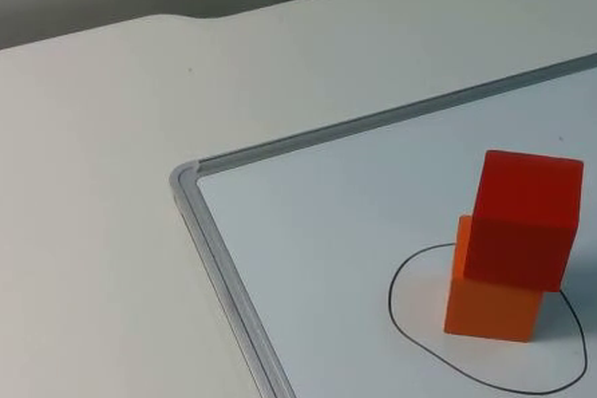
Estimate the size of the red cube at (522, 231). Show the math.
Physical span ≈ 6.8 cm
Edges: (514, 286), (535, 155)
Span in the image = √((535 − 514)² + (286 − 155)²) = 133 px
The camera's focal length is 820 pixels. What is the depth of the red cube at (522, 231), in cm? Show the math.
Depth = focal length × physical span ÷ span in the image = 820 × 6.8 ÷ 133 = 41.9 cm
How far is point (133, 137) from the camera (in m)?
0.616
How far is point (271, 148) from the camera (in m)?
0.596
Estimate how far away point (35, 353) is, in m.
0.482
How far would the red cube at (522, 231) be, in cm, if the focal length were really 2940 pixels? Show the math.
Depth = focal length × physical span ÷ span in the image = 2940 × 6.8 ÷ 133 = 150.3 cm
